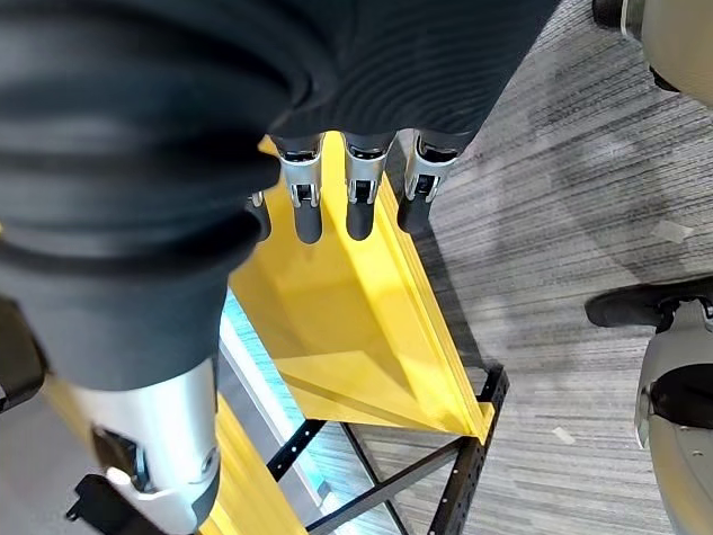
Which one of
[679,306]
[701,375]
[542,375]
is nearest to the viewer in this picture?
[701,375]

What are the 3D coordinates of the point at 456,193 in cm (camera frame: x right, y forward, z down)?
(17.3, 63.3, -12.8)

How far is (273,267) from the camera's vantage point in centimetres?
64.2

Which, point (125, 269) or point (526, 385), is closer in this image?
point (125, 269)

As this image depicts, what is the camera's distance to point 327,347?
25.96 inches

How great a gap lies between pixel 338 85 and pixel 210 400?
2.72 inches

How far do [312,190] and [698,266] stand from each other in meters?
0.61

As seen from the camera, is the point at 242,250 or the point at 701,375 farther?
the point at 701,375

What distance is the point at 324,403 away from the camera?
74.8cm

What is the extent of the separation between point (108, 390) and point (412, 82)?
0.08 meters

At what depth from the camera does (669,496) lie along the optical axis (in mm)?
254

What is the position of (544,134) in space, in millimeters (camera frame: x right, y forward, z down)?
(274, 547, -194)

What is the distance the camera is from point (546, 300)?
63.1cm

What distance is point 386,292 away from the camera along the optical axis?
1.741 ft

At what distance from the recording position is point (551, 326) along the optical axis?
64.5 centimetres

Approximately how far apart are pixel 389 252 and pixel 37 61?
471 mm

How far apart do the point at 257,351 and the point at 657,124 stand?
990 mm

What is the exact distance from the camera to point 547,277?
2.021 ft

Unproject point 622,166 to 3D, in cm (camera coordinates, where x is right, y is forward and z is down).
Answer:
(36.6, 51.8, -13.9)

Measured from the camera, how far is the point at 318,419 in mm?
794

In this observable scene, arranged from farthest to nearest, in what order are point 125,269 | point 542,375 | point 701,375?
1. point 542,375
2. point 701,375
3. point 125,269

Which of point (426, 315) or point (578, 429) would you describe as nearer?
point (426, 315)

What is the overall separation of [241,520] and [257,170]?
0.913 ft
